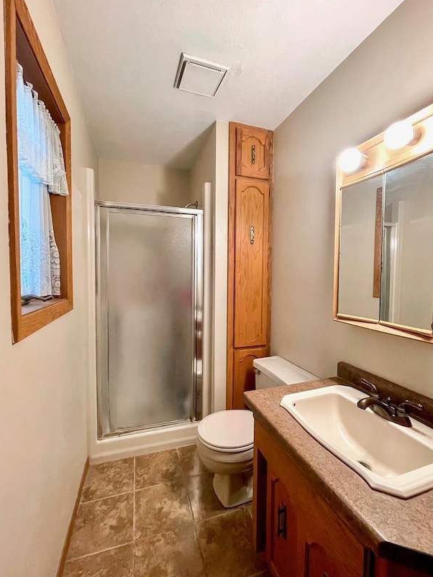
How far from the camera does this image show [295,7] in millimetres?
1084

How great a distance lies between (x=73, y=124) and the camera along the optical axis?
1484mm

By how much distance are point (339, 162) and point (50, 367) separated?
5.43 feet

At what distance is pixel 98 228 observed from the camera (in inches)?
73.4

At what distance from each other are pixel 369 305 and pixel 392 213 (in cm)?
42

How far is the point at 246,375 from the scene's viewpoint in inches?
82.1

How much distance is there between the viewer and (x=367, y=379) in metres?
1.17

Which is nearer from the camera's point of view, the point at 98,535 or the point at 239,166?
the point at 98,535

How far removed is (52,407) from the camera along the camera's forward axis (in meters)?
1.08

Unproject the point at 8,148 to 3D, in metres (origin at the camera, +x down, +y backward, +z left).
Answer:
(-0.37, -0.68, 0.55)

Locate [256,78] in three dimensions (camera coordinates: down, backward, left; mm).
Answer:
(-1247, -1494, -238)

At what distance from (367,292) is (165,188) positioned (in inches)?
96.1

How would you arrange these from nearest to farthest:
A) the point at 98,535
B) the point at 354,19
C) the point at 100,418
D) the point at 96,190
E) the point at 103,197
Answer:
the point at 354,19
the point at 98,535
the point at 100,418
the point at 96,190
the point at 103,197

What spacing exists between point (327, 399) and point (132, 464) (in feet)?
4.99

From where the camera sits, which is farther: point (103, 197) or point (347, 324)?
point (103, 197)

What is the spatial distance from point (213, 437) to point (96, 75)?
2200mm

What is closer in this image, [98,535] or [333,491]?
[333,491]

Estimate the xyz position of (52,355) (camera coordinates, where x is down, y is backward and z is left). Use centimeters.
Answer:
(28, -109, 69)

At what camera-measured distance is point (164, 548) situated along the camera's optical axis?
126 centimetres

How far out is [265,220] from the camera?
205 centimetres

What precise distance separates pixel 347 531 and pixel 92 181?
2.14 meters

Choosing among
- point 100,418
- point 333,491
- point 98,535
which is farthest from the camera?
point 100,418

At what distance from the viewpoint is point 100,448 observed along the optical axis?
6.22ft
